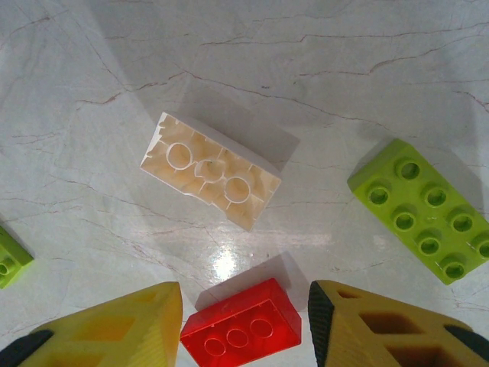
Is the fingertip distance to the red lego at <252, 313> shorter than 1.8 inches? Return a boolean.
false
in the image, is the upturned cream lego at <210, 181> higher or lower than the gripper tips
higher
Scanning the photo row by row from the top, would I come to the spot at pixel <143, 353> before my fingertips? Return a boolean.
false
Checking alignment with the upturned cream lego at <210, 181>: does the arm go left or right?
left
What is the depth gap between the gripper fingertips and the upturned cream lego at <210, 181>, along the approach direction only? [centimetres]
6.7 centimetres
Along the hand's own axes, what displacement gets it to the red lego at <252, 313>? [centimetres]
0.4 centimetres right, 6.0 centimetres down, 4.5 centimetres forward
